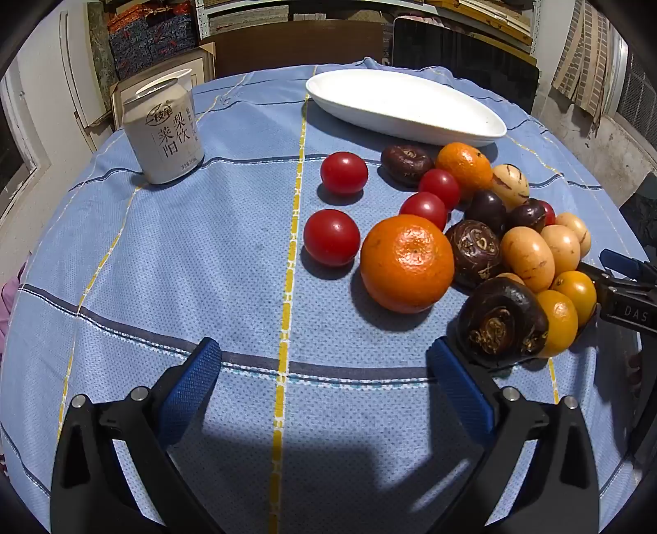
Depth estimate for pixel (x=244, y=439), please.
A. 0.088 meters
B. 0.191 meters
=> A.
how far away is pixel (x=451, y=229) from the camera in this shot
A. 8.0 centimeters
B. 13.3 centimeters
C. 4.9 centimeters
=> B.
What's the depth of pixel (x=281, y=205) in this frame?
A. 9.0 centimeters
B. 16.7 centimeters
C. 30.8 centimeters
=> B.
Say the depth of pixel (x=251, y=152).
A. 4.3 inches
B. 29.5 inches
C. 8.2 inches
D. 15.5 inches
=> C.
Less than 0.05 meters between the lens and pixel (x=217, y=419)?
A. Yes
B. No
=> B.
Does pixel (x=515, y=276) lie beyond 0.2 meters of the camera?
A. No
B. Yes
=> A.
